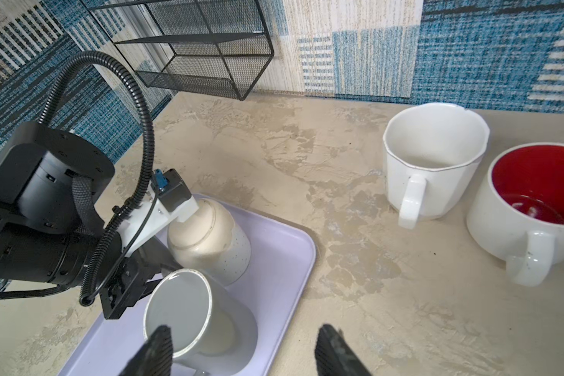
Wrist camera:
Counting pixel columns from the left edge, does the white mug @ 436,135 come before the middle column?
no

If the robot collected items in top-down order as shown in the photo, which of the red-lined mug @ 543,205 or the white mug @ 436,135 would be collected earlier?
the white mug

Ranking the objects by how close they appear to the image's bottom edge, closest first, does the white mug @ 436,135 rank above the red-lined mug @ 543,205?
no

